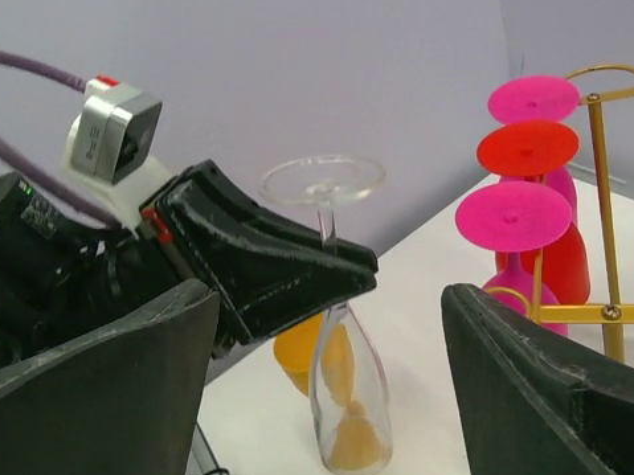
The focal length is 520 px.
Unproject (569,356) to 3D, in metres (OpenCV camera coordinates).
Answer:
(0.043, 0.020, 0.087)

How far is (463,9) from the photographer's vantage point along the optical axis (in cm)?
76.8

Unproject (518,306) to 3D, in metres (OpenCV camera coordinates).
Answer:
(0.119, 0.041, 0.302)

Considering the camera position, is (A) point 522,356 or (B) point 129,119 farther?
(B) point 129,119

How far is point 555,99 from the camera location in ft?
1.410

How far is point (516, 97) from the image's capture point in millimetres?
448

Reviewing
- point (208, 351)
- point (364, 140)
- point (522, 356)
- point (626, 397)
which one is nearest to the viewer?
point (626, 397)

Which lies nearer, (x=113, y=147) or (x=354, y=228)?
(x=113, y=147)

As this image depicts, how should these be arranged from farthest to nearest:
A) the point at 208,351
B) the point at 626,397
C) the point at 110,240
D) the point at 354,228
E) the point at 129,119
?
the point at 354,228, the point at 110,240, the point at 129,119, the point at 208,351, the point at 626,397

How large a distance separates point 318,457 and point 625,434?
2.076ft

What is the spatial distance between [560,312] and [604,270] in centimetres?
47.4

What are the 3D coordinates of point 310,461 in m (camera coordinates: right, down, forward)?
(-0.008, 0.272, 0.638)

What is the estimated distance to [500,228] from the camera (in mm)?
342

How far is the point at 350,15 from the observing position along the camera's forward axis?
0.681m

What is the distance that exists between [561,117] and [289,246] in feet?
0.876

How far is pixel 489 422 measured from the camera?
0.106m

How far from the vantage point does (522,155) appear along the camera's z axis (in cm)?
39.0

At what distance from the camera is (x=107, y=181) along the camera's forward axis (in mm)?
269

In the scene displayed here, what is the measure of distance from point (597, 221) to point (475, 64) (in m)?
0.312

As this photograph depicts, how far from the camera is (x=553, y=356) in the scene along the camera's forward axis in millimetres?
87

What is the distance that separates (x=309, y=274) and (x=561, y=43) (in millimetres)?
658

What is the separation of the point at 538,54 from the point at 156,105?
2.338 feet

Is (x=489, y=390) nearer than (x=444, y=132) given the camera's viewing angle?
Yes
